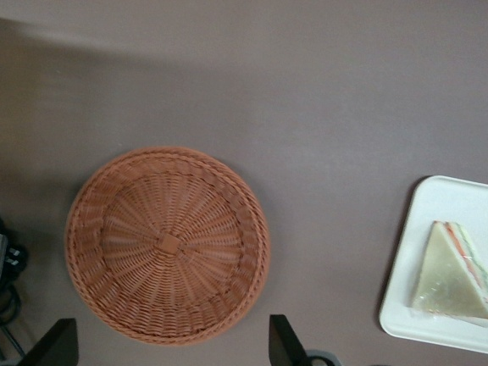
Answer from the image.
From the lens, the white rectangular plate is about 50.2 centimeters away.
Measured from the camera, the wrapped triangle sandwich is 47.7 centimeters away.
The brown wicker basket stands 5.8 centimeters high.
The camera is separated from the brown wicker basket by 50.5 centimeters.
